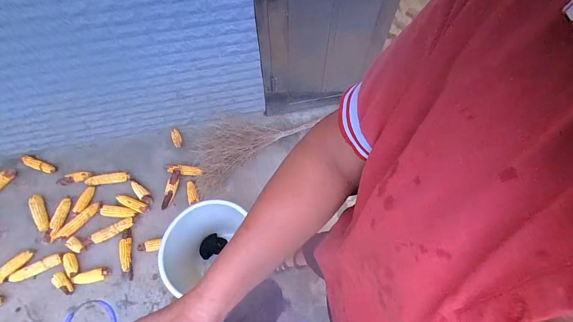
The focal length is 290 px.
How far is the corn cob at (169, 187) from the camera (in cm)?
136.4
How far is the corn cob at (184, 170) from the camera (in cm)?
140.2
